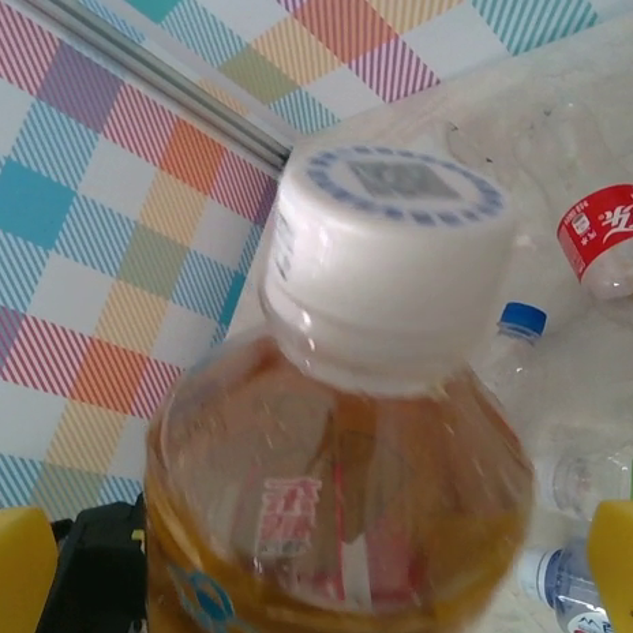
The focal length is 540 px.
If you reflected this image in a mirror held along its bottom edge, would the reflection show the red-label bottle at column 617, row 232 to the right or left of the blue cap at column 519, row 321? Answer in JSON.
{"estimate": "right"}
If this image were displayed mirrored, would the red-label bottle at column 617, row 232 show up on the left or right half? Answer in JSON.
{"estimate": "left"}
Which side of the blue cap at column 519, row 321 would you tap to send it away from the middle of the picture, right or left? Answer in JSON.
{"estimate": "left"}
